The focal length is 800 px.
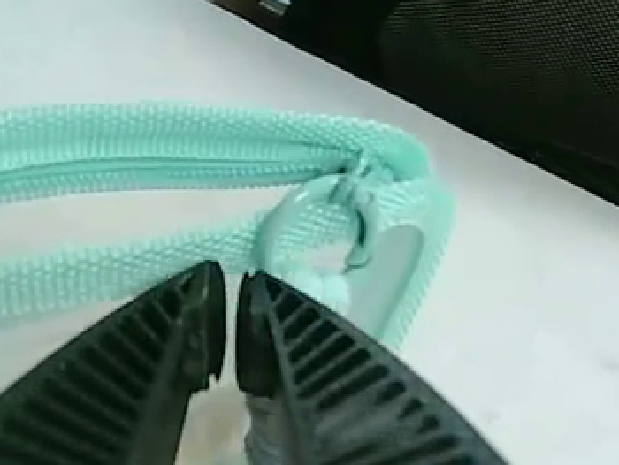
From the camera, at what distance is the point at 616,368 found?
0.419 m

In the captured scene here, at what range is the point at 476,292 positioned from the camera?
1.405ft

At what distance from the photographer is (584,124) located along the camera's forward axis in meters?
0.649

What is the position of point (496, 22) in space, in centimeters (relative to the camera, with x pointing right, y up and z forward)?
(14.6, 16.5, 62.0)

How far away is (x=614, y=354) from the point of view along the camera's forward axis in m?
0.424

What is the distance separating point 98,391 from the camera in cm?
10.5

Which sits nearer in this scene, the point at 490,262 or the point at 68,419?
the point at 68,419

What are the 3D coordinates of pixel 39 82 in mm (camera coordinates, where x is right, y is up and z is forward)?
(-155, 86, 445)

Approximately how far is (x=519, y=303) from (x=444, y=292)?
4.1cm

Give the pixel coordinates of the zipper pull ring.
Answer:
(328, 223)

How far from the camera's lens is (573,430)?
1.267ft

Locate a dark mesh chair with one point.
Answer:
[607, 2]

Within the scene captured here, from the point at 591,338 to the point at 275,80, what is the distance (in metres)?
0.238

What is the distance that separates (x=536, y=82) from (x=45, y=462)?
1.988 ft

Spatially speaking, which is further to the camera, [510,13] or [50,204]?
[510,13]

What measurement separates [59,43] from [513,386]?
12.68 inches

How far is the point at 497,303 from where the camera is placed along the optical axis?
427 millimetres

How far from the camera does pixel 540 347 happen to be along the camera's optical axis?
41.5cm

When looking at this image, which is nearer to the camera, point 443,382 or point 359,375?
point 359,375
